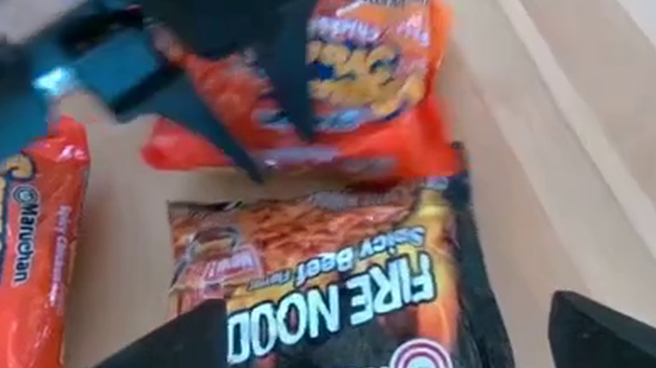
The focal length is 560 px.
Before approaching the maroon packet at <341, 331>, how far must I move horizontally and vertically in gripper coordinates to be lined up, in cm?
Go 0.6 centimetres left and 4.7 centimetres down.
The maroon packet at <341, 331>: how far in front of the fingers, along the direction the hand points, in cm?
It's 8.2 centimetres.
